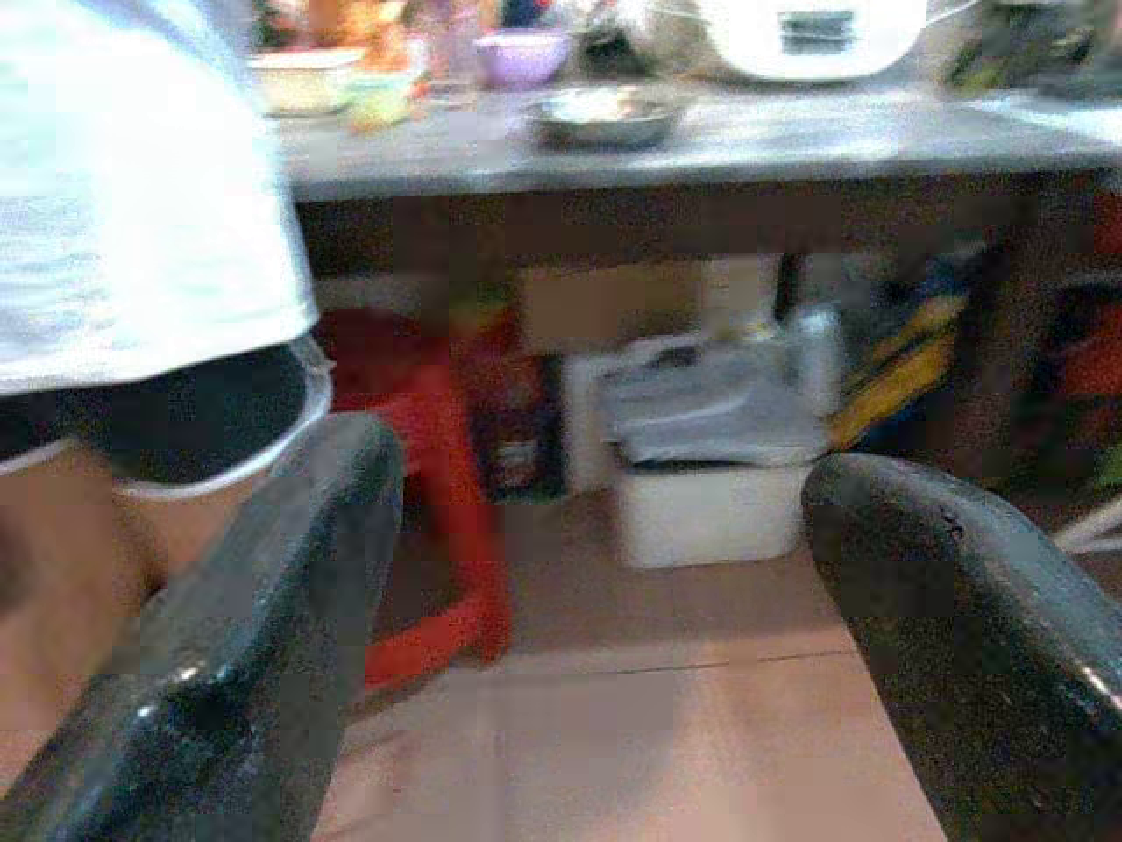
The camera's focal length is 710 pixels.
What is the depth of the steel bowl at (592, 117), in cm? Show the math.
True span ≈ 14.9 cm
Opposite edges: (530, 117), (681, 117)
Span in the image = 681 - 530 = 151 px
Depth = focal length * true span / span in the image = 710 * 14.9 / 151 = 70.1 cm
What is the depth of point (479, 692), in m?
1.029
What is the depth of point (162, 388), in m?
0.467
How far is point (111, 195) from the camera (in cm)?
40.7
